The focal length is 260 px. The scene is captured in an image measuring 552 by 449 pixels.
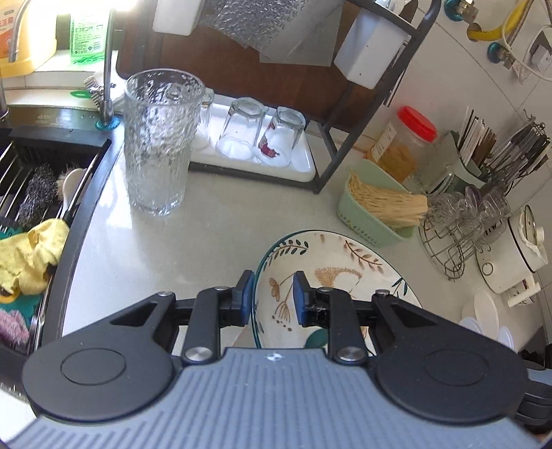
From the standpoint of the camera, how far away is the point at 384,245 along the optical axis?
0.39 metres

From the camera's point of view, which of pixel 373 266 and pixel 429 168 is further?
pixel 429 168

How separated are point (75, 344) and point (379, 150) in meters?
0.55

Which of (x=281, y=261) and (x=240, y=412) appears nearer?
(x=240, y=412)

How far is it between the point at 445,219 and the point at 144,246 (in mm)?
508

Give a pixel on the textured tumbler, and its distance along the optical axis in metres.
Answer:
(159, 142), 0.213 metres

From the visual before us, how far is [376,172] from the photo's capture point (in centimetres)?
43.4

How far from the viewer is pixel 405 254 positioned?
1.390 ft

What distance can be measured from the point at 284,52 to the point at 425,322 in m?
0.28

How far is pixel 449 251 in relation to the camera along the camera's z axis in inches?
18.95

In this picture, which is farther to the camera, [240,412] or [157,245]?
[157,245]

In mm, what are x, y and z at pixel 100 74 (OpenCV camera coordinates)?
(-322, -262, 338)

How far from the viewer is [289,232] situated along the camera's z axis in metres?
0.36

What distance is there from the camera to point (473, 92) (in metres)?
0.41

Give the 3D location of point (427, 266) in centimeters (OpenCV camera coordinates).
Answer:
(29.0, 9.4, 42.9)

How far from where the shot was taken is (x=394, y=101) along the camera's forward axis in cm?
45.3

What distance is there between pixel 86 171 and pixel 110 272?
0.17 metres

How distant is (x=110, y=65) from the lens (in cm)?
27.0
